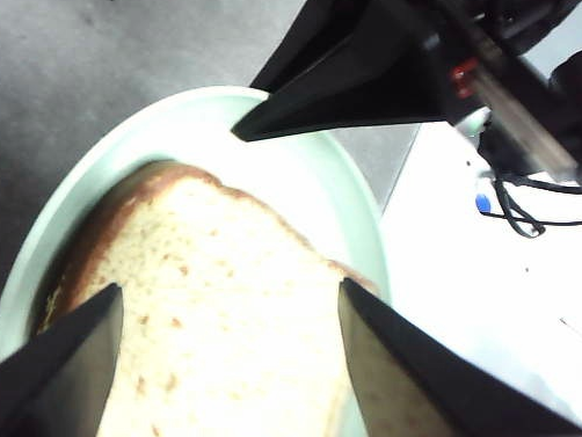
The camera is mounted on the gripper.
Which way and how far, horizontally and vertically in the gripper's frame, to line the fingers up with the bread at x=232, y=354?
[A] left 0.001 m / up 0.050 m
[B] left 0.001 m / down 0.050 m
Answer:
[B] left 0.001 m / down 0.050 m
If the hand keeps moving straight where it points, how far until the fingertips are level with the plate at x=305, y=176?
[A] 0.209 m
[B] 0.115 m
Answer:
[B] 0.115 m
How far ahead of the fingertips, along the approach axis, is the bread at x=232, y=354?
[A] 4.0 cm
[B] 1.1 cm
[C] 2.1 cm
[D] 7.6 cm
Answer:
[A] 4.0 cm
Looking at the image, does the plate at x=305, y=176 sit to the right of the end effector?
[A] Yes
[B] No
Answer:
[A] Yes
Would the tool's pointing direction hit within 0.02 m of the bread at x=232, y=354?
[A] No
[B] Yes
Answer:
[A] No
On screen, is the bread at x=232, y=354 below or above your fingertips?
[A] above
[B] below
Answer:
[B] below
